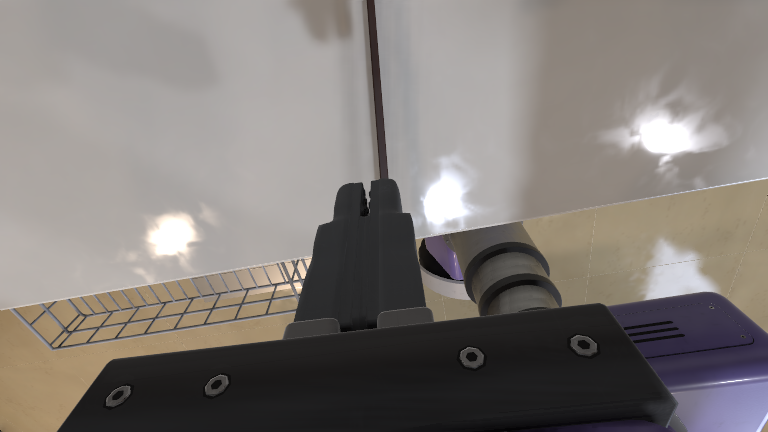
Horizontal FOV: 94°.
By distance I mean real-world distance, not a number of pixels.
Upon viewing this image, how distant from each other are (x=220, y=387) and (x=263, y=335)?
5.584 feet

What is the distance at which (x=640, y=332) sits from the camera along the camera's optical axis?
348mm

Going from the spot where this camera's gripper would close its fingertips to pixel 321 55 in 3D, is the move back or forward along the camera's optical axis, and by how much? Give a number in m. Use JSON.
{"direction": "forward", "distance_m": 0.070}

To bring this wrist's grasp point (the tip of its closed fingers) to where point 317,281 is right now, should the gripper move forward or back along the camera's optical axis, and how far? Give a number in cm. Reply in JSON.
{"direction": "back", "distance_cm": 5.8}

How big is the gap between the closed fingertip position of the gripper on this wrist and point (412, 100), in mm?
115

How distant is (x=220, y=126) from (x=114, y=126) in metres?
0.071

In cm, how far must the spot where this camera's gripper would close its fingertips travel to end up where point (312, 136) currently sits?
11.9

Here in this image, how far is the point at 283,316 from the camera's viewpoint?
60.90 inches

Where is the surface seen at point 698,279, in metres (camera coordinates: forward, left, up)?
(1.471, -1.280, -0.259)

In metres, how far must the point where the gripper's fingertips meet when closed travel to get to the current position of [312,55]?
0.126

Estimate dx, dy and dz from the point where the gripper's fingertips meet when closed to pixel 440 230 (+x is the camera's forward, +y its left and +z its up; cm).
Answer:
(13.8, -5.1, -1.4)

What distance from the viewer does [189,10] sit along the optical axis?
0.210 metres

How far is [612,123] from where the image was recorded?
0.815ft

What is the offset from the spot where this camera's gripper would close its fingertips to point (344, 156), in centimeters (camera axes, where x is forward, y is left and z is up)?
(10.5, 2.3, 4.0)

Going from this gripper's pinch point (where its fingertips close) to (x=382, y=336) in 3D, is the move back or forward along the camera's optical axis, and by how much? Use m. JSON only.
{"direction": "back", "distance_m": 0.088}

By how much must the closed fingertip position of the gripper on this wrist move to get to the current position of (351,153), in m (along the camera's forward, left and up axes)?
(0.103, 0.018, 0.042)

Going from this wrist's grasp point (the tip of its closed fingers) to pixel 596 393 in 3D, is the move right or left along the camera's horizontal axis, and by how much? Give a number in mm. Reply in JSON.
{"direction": "right", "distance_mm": 35}

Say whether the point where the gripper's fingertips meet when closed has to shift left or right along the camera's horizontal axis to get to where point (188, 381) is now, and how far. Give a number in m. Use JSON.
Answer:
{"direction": "left", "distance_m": 0.029}

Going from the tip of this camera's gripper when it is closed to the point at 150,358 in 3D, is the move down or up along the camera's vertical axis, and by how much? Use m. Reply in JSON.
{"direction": "down", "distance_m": 0.030}

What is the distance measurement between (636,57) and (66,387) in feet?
8.203
